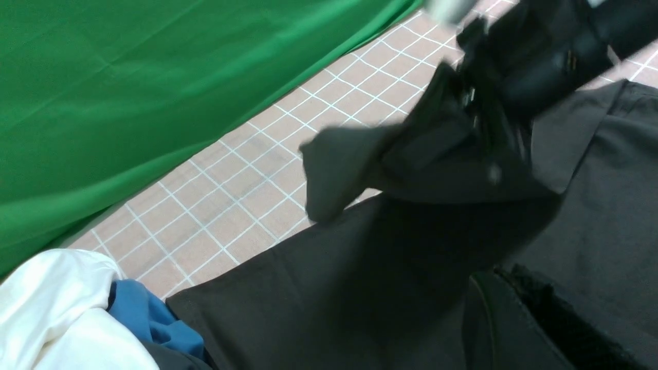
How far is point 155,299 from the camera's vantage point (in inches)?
17.70

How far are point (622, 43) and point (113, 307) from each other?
1.321 feet

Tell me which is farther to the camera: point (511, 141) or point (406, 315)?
point (406, 315)

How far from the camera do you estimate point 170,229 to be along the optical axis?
1.782 feet

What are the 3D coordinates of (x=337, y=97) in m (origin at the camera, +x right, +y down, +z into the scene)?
(0.010, -0.130, 0.651)

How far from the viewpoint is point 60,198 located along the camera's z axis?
1.736 ft

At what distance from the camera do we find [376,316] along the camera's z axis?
0.429 meters

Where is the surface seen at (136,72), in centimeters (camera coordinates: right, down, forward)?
(-21.7, -13.2, 52.2)

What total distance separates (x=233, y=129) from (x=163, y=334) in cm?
33.6

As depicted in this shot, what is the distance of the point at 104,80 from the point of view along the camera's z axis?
50.2 cm

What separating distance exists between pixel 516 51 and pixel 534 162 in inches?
9.98

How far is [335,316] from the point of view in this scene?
17.00 inches

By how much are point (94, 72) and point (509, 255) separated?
463 millimetres

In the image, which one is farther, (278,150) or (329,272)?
(278,150)

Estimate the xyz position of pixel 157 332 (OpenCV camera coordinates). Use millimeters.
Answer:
(-142, 116, 380)

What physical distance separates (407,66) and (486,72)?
1.275ft

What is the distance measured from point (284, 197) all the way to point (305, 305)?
0.148 m

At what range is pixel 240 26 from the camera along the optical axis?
584 millimetres

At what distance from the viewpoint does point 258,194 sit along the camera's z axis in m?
0.557

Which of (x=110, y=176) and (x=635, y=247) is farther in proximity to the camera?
(x=110, y=176)

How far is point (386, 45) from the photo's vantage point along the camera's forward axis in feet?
2.348

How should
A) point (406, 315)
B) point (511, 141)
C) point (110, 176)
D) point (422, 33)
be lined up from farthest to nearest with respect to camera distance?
point (422, 33) → point (110, 176) → point (406, 315) → point (511, 141)

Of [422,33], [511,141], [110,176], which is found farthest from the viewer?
[422,33]
